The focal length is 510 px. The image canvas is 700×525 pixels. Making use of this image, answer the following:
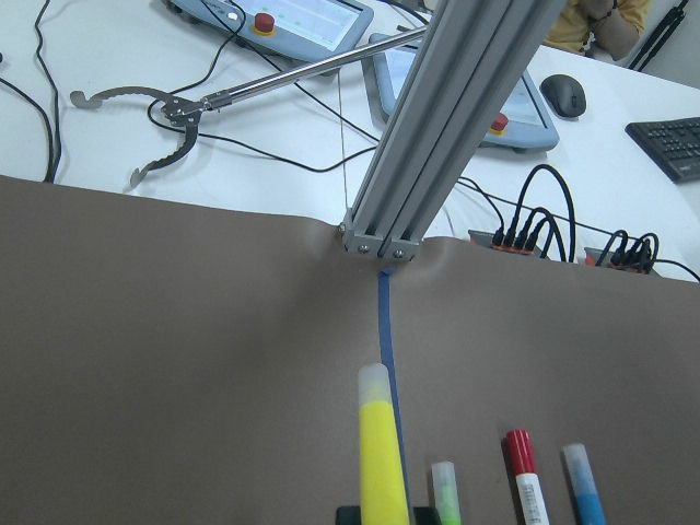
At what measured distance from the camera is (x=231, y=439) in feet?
1.072

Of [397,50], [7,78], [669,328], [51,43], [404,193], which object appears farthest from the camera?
[397,50]

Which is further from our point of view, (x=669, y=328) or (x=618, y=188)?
(x=618, y=188)

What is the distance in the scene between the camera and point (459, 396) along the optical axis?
0.394 m

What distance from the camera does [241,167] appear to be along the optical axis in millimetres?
624

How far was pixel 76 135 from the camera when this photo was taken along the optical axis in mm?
581

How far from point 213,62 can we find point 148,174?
246 millimetres

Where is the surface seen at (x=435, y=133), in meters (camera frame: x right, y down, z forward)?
(0.059, -0.090, 0.351)

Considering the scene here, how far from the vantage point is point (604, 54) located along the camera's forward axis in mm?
1473

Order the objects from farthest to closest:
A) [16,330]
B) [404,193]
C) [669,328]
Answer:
[669,328]
[404,193]
[16,330]

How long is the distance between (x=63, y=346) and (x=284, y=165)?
14.89 inches

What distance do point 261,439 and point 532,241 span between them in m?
0.420

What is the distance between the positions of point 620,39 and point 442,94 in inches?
54.94

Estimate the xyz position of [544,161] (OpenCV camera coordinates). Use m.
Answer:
(0.314, -0.167, 0.822)

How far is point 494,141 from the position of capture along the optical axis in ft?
2.504

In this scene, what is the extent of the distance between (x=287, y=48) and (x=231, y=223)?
428 mm

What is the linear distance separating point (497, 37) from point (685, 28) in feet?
7.280

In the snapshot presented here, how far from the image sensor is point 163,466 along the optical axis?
0.306 metres

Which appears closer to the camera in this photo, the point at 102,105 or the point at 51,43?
the point at 102,105

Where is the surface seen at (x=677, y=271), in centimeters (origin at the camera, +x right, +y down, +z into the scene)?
(48.1, 1.0, 74.4)

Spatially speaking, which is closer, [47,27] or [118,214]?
[118,214]

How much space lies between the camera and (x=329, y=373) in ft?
1.228

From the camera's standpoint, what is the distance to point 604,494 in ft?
1.240
